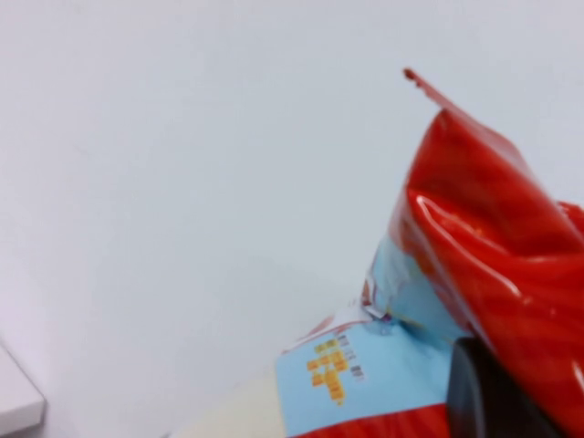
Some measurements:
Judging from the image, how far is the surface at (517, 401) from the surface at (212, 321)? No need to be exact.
About 0.43 m, straight-line.
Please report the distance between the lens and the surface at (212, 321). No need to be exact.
Roughly 0.50 m.
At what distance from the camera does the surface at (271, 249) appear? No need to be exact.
Looks like 0.45 m.
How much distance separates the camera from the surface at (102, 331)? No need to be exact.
It's 0.62 m away.
